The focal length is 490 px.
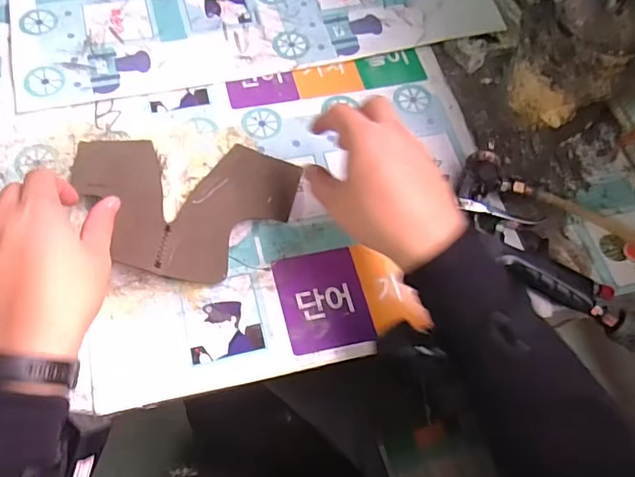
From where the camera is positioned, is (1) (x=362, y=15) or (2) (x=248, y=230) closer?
(2) (x=248, y=230)

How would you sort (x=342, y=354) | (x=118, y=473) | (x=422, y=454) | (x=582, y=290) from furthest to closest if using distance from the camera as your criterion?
1. (x=422, y=454)
2. (x=118, y=473)
3. (x=582, y=290)
4. (x=342, y=354)

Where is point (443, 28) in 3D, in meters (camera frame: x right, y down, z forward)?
(0.138, -0.232, 0.564)

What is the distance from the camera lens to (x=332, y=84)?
525 mm

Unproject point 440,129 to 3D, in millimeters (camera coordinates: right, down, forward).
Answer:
(123, -110, 509)

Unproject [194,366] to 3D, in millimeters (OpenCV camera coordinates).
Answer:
(-96, 100, 373)

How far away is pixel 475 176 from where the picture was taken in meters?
0.46

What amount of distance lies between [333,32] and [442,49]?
0.12m

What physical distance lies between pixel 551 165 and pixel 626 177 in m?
0.08

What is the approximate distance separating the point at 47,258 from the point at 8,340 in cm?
5.3

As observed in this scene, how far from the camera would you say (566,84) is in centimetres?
44.0

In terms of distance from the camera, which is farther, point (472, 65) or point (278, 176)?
point (472, 65)

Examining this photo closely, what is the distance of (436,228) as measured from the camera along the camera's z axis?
0.32 m

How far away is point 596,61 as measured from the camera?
0.42 meters

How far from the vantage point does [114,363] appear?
0.37m

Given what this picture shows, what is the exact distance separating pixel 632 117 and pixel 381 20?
275 mm

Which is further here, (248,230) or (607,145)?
(607,145)

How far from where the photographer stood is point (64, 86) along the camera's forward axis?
0.48 m

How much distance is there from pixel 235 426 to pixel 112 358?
15.71 inches

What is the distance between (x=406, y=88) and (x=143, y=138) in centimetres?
27.6

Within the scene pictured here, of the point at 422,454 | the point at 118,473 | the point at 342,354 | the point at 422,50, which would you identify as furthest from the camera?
the point at 422,454

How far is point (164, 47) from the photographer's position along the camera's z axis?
518 mm

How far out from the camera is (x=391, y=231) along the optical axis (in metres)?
0.33
